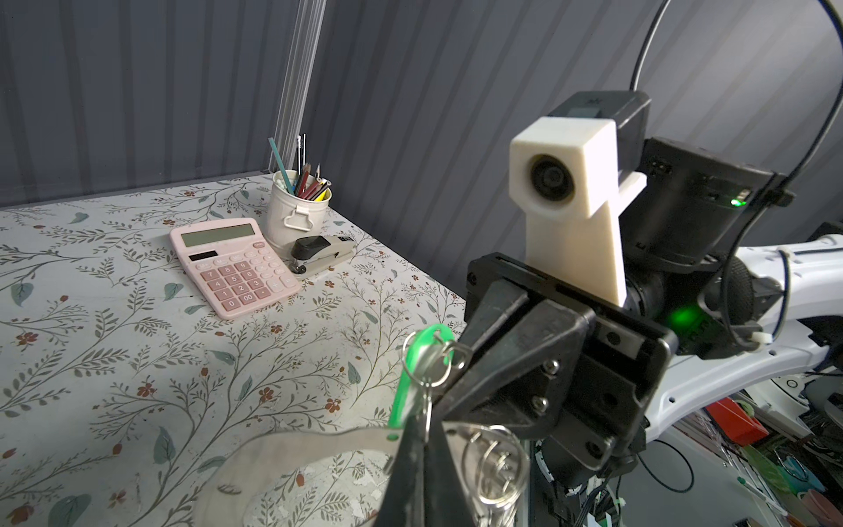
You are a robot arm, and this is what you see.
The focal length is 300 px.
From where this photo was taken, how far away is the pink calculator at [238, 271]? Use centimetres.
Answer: ~42.0 cm.
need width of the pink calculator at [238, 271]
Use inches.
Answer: ~4.7 in.
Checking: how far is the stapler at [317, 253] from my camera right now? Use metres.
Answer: ~0.492 m.
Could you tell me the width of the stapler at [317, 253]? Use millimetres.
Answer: ~57 mm.
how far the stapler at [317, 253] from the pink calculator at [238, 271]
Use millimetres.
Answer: ~116 mm.
